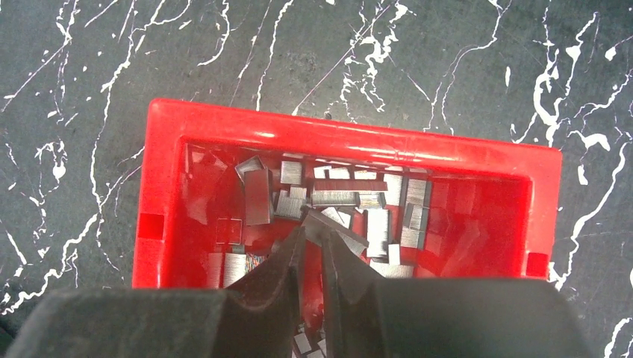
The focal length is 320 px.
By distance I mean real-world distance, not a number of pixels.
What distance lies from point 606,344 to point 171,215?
23.9 cm

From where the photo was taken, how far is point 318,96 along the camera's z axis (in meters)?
0.167

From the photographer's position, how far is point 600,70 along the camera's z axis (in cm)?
17.5

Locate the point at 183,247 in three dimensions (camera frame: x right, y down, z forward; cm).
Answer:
(-4.1, 2.0, 9.8)

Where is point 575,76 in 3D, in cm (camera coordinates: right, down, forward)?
(14.1, -5.8, 17.5)

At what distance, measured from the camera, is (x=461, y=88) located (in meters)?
0.171

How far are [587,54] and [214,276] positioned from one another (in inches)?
8.86

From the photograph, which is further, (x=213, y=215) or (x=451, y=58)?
(x=451, y=58)

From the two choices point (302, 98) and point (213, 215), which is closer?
point (213, 215)

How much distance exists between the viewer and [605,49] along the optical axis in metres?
0.175

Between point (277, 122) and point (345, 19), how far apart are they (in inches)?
4.17

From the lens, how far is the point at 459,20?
17.0cm

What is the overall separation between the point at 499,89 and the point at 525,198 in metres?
0.101

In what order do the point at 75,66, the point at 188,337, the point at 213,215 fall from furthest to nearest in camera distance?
the point at 75,66, the point at 213,215, the point at 188,337

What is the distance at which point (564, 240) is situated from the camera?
17.8cm

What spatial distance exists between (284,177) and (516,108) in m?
0.130

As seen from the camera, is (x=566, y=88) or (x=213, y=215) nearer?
(x=213, y=215)

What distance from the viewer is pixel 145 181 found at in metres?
0.087

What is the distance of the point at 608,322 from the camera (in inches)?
7.13

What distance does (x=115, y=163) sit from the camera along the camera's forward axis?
162mm

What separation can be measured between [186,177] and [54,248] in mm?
121

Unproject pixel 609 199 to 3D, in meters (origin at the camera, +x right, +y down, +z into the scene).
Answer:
(0.163, 0.010, 0.178)

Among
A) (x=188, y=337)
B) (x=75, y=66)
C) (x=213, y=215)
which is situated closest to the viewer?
(x=188, y=337)
